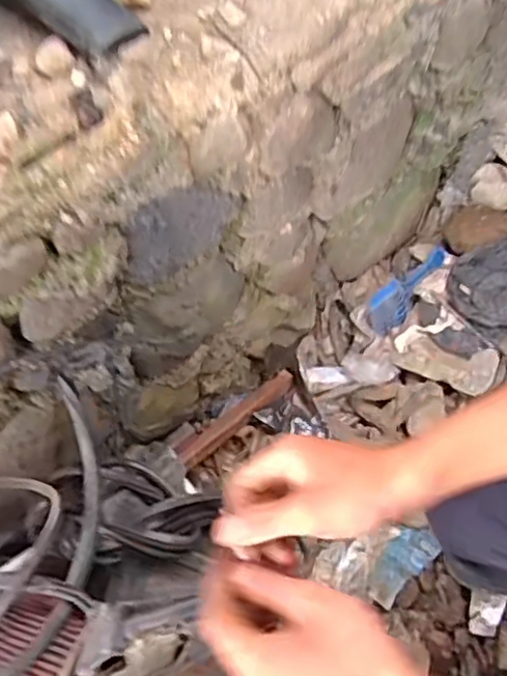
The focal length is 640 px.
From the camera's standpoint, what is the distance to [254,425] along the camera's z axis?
52.17 inches

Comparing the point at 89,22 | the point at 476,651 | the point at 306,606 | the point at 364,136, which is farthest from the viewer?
the point at 476,651

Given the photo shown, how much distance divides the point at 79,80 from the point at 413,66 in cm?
56.8

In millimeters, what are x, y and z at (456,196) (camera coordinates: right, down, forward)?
(458, -321, 1388)

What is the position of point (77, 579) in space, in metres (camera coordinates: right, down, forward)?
(-0.215, 0.282, 0.903)

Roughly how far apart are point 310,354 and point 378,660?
998 millimetres

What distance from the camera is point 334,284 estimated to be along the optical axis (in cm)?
134.9

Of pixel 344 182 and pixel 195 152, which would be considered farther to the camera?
pixel 344 182

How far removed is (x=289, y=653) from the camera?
0.41 metres

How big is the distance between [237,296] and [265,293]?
0.253ft

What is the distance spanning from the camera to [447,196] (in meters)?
1.40

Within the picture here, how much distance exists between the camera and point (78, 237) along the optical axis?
2.792 ft

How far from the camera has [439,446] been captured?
0.44 metres

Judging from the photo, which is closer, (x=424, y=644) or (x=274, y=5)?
(x=274, y=5)

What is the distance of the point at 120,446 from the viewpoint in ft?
3.85

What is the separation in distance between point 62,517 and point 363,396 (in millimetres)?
622

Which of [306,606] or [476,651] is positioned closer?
[306,606]

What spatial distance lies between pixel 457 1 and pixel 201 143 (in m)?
0.53

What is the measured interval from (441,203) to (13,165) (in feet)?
3.13

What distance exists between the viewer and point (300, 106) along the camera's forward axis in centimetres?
91.3

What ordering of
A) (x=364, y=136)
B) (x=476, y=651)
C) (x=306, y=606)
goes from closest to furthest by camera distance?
(x=306, y=606)
(x=364, y=136)
(x=476, y=651)

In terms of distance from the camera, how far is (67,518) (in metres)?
0.97

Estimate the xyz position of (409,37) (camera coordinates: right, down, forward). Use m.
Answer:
(0.262, -0.502, 0.984)
